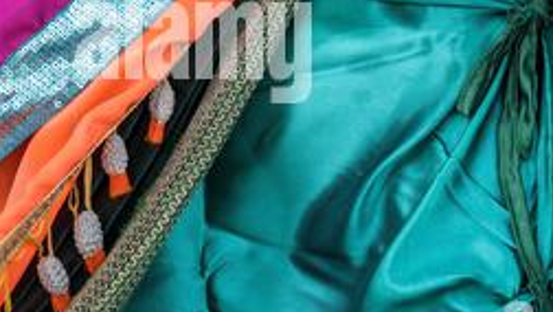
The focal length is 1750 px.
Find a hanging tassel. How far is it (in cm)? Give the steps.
Pixel: (86, 223)
Edge pixels: (88, 159), (91, 271)
Size in the image = sqrt((91 - 88)**2 + (271 - 159)**2) = 112 px
True size ~ 8.5 cm
Depth = focal length * true size / size in the image = 1750 * 8.5 / 112 = 132.8 cm
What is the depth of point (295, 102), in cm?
138.1
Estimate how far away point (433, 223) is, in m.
1.32
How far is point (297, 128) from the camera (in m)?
1.37
